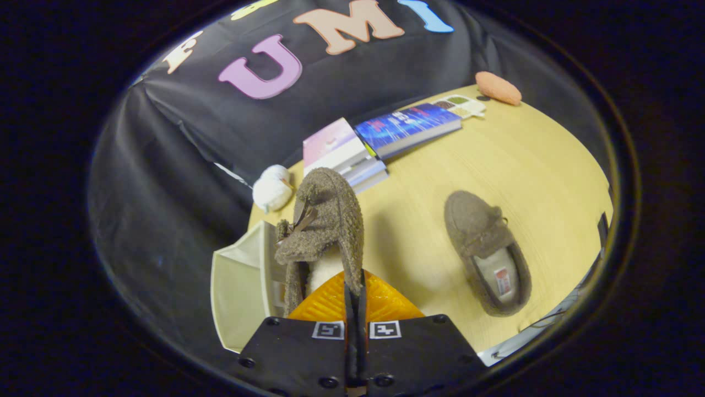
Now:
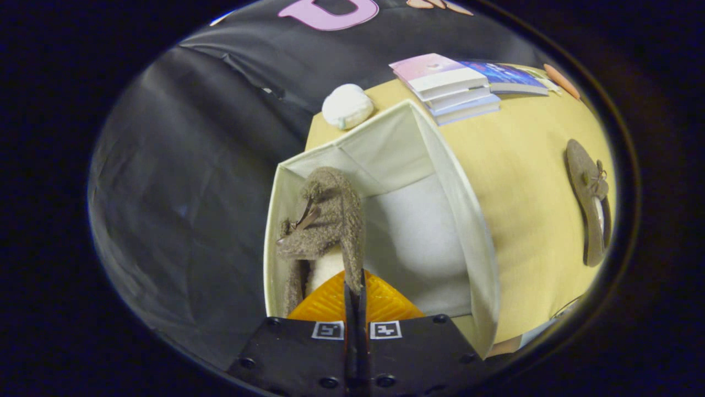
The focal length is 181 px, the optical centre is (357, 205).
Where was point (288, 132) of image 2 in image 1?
[236, 206]
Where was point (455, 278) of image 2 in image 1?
hidden
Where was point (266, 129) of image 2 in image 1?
[218, 203]
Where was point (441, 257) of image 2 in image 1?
hidden
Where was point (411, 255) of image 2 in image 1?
hidden
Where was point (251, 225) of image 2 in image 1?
hidden
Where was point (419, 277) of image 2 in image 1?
hidden
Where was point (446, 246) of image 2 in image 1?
hidden
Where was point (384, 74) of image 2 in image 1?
hidden
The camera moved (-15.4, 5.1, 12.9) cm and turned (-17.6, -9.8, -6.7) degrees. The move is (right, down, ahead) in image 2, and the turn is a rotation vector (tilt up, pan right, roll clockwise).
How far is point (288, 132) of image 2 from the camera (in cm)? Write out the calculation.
Same point in image 1: (236, 206)
Lens distortion: too large to triangulate
Depth by eye ~ 67.2 cm
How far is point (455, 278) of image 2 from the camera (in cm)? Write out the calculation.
Same point in image 1: hidden, so can't triangulate
Depth by eye ~ 20.9 cm
